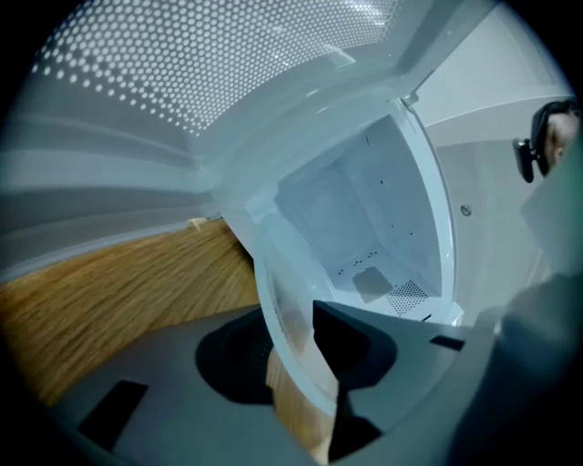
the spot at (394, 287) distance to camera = 229 mm.
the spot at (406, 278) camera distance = 225 mm.
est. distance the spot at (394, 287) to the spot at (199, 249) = 326 mm.
